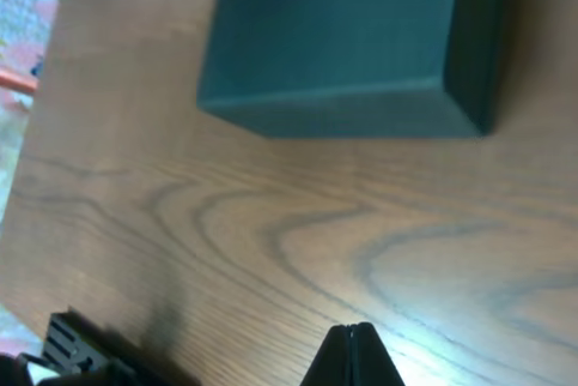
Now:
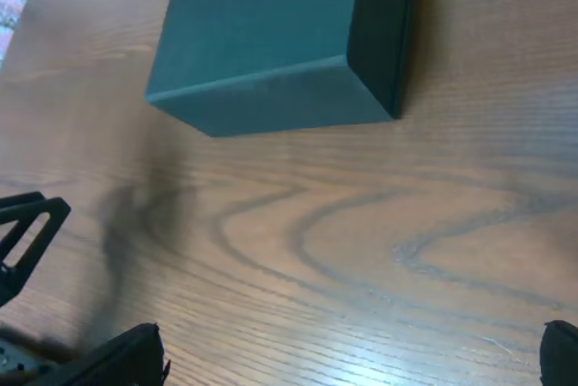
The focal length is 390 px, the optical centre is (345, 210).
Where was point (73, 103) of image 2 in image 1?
[122, 87]
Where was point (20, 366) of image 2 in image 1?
[89, 360]
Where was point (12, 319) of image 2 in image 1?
[78, 306]
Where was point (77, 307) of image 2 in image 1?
[136, 304]
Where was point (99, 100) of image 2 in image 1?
[148, 85]
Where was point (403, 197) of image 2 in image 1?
[493, 233]
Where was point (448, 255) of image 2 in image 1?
[548, 312]
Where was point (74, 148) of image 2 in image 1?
[125, 136]
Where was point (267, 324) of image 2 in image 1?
hidden
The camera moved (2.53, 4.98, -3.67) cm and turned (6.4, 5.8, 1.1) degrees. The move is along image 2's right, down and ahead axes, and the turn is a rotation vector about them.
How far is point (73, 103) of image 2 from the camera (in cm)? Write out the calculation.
Same point in image 1: (122, 87)
Lens distortion: small
With the camera's turn undone = (122, 87) rotated by (-6.4, -5.8, -1.1) degrees = (72, 132)
Shift in y = 132 - 103 = 29 px
Pixels from centre = 132 - 210 = -78 px
Depth = (focal length · move down - pixels from centre · move ahead) / shift = (390 · 4.98 - (-78) · (-3.67)) / 29 = (1942.2 - 286.26) / 29 = 1655.94 / 29 = 57.1 cm
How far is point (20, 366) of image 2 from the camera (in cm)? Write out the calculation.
Same point in image 1: (89, 360)
Lens distortion: small
With the camera's turn undone = (89, 360) rotated by (-6.4, -5.8, -1.1) degrees = (15, 433)
Shift in y = 433 - 366 = 67 px
Pixels from centre = 433 - 210 = 223 px
Depth = (focal length · move down - pixels from centre · move ahead) / shift = (390 · 4.98 - 223 · (-3.67)) / 67 = (1942.2 - (-818.41)) / 67 = 2760.61 / 67 = 41.2 cm
